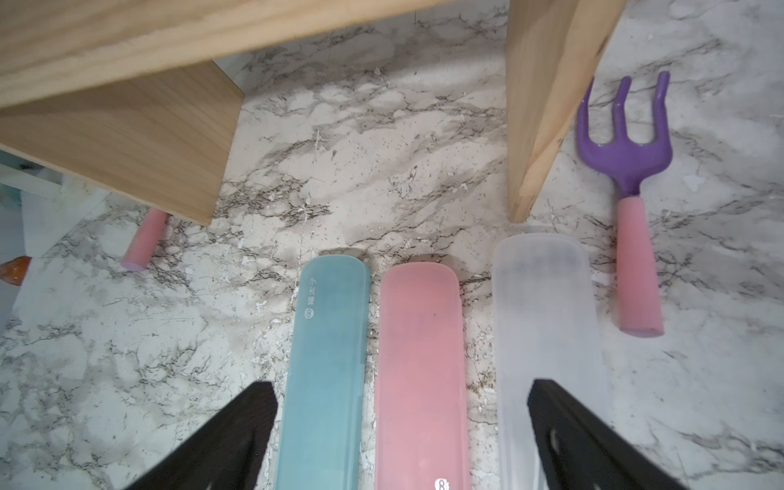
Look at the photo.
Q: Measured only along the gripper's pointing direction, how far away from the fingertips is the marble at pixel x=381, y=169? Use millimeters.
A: The gripper's remaining advance to be level with the marble at pixel x=381, y=169 is 258 millimeters.
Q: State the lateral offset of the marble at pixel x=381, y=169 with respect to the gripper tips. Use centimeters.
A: Relative to the jaws, the side-to-side position of the marble at pixel x=381, y=169 is 2.1 centimeters to the left.
